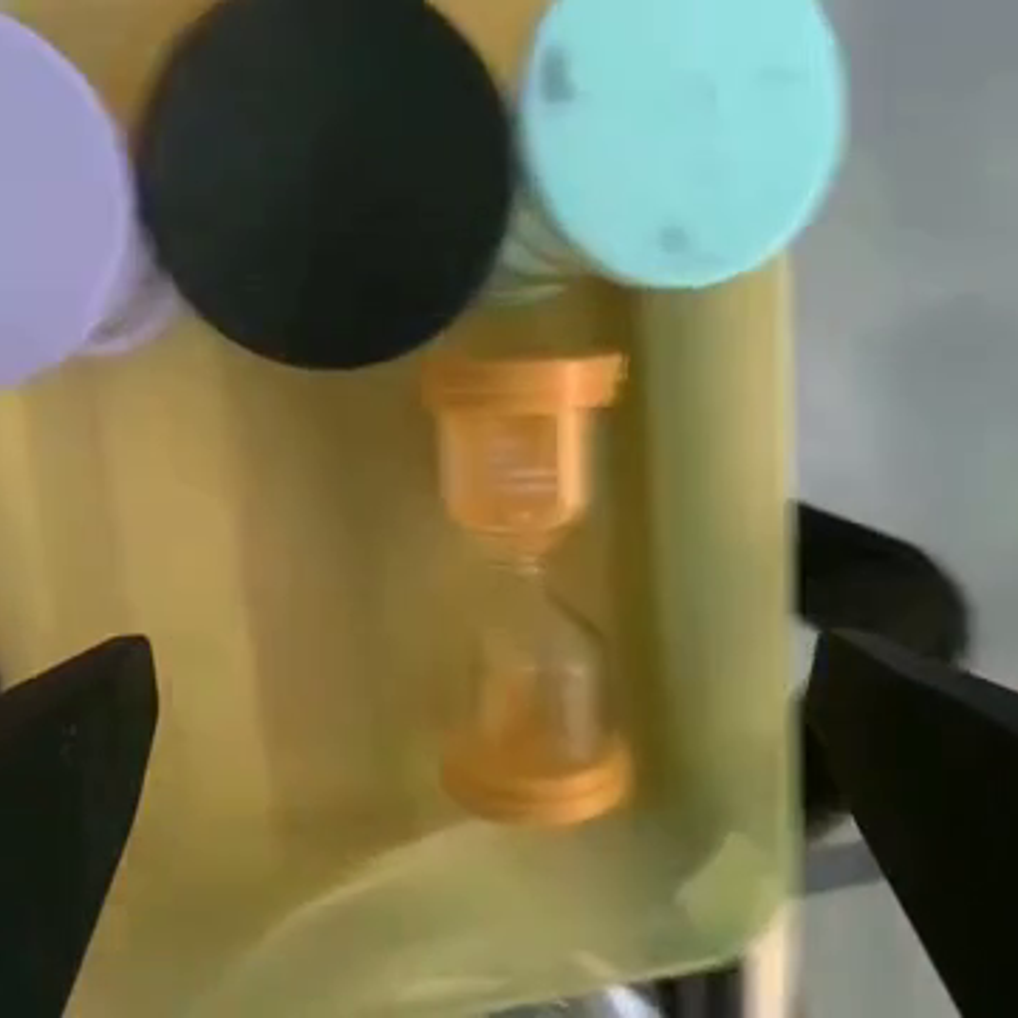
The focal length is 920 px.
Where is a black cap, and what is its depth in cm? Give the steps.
Location: (326, 139)
Opposite edges: (142, 183), (510, 183)
Size in the image = 510 - 142 = 368 px
Real size ≈ 4.4 cm
Distance from the camera = focal length · real size / size in the image = 920 · 4.4 / 368 = 11.0 cm
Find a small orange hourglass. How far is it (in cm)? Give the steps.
Location: (541, 753)
Opposite edges: (524, 359), (533, 823)
Size in the image = √((533 - 524)² + (823 - 359)²) = 464 px
Real size ≈ 9.6 cm
Distance from the camera = focal length · real size / size in the image = 920 · 9.6 / 464 = 19.0 cm
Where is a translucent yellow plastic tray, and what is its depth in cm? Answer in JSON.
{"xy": [182, 496], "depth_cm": 21.2}
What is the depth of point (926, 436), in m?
1.107
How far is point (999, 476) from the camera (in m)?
1.130
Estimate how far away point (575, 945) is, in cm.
18.8
